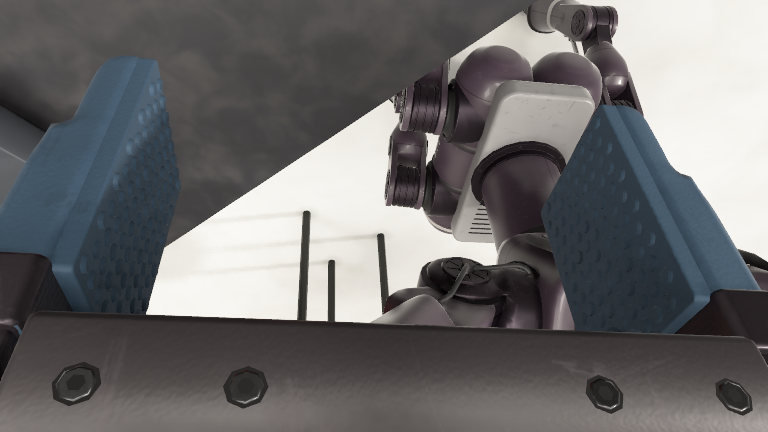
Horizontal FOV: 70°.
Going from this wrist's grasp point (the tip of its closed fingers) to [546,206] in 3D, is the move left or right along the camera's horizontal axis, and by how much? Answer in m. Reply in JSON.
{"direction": "right", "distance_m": 0.045}

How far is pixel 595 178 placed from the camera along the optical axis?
0.403ft

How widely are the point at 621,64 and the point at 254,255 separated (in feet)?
5.15

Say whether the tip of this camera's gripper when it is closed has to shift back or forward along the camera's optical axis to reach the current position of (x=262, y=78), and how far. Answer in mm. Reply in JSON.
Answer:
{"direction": "forward", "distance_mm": 430}

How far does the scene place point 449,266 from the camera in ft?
2.11

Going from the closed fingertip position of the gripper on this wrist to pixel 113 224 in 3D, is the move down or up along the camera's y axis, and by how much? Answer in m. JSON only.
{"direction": "down", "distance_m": 0.018}

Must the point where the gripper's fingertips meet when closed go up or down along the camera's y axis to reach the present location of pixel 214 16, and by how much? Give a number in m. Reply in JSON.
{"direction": "up", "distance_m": 0.169}

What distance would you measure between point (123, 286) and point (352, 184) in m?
1.87

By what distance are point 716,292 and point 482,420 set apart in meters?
0.05

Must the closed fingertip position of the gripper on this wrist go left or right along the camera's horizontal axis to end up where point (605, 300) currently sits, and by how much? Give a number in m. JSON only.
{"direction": "right", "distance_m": 0.048}

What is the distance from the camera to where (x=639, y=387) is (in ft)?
0.23

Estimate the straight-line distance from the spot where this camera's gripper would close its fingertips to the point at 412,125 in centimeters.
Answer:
96.8

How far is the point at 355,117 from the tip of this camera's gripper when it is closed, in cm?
48.4

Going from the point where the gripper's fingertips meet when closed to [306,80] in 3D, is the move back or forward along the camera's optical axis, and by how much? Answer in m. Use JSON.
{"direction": "forward", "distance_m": 0.435}

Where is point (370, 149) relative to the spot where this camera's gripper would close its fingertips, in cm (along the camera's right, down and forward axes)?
(-4.4, -20.8, 171.1)

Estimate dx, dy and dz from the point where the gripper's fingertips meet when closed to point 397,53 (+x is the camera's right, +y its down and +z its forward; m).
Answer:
(0.015, -0.147, 0.418)

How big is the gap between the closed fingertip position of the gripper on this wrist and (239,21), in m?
0.44

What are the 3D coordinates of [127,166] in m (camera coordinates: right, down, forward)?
(-0.044, -0.009, 0.094)

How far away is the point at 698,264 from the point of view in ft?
0.31

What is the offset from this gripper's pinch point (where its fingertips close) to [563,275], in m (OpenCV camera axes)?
(0.045, 0.031, 0.003)
